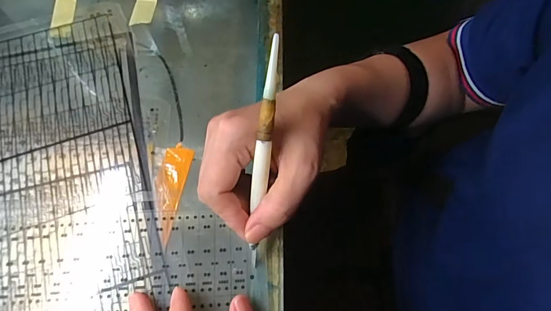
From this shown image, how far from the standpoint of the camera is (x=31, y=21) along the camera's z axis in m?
0.424

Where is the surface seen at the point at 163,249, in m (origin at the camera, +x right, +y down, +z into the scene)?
(-0.078, 0.065, 0.259)

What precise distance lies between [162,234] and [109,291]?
0.049 metres

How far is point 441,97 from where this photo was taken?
34.6cm

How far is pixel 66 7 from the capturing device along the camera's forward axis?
0.357 m

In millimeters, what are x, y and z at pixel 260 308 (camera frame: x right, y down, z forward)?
(-10, 102, 249)

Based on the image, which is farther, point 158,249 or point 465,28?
point 465,28

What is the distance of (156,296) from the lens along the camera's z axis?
9.76 inches

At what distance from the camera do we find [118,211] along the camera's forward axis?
0.880ft

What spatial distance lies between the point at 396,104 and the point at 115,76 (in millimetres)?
244

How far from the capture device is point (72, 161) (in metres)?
0.286

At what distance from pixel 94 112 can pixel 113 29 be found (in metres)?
0.090

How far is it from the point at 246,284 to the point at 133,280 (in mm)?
76

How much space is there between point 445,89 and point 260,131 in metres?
0.212

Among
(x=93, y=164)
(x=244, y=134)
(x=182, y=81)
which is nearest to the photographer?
(x=244, y=134)

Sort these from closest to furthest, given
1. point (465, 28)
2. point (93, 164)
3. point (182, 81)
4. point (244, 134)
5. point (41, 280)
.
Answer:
point (244, 134) → point (41, 280) → point (93, 164) → point (465, 28) → point (182, 81)

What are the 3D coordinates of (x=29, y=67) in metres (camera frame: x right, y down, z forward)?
(-0.216, -0.077, 0.325)

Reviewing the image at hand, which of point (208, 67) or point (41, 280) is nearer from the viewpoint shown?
point (41, 280)

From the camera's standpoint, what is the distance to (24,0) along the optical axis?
15.87 inches

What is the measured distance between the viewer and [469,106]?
374mm

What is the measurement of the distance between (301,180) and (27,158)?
217mm

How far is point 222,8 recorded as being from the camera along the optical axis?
577 mm
